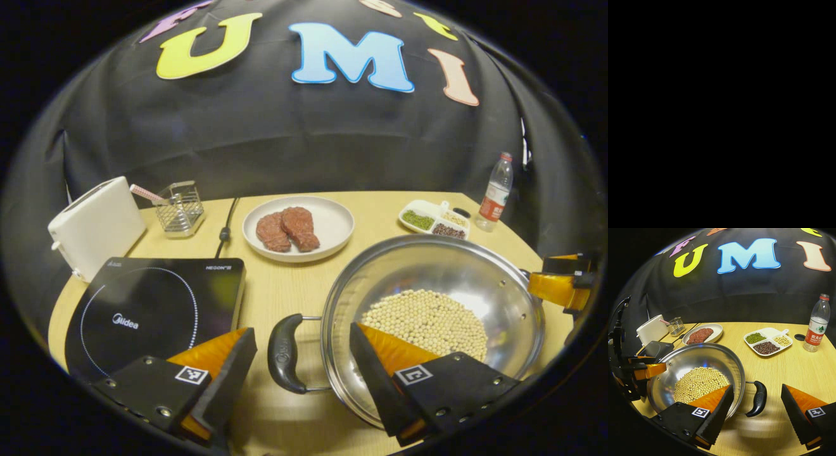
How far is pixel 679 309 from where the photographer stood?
2.565 ft

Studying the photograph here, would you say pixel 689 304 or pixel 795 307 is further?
pixel 689 304

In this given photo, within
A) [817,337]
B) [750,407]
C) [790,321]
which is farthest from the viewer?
[790,321]

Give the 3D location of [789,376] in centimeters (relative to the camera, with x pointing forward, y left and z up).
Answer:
(20.7, -16.8, -10.5)

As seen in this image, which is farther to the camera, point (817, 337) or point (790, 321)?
point (790, 321)

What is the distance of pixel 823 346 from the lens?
9.36 inches

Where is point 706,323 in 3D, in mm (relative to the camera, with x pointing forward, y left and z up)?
(715, 115, 146)

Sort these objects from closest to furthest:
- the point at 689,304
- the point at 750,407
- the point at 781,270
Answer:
the point at 750,407, the point at 781,270, the point at 689,304

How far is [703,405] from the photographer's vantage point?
0.301ft

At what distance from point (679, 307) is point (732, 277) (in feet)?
1.68

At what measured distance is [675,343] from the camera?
0.54 metres

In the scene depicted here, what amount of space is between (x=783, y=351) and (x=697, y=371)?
0.29 m

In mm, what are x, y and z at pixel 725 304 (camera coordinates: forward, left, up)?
(587, -10, 257)

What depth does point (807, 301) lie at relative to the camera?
0.35 metres

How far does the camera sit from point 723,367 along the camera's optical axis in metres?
0.26

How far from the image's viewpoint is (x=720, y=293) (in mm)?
559

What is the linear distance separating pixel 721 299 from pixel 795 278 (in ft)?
1.46

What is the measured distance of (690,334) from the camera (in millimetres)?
551

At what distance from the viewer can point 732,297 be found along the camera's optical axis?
0.54 m

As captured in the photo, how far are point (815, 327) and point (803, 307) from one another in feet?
0.96

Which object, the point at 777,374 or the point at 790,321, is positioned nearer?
the point at 777,374

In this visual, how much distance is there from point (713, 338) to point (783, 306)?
0.41 meters

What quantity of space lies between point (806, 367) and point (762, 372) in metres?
0.13
